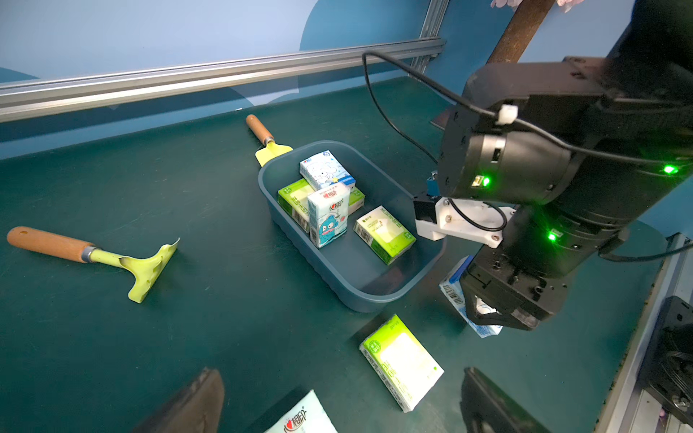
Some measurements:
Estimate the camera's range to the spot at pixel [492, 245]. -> 0.212 meters
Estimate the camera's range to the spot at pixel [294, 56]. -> 0.480 meters
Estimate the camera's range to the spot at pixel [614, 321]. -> 0.342 meters
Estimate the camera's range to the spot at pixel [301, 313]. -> 0.282 meters
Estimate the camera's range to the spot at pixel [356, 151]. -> 0.375 meters
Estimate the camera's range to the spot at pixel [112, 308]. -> 0.255 meters
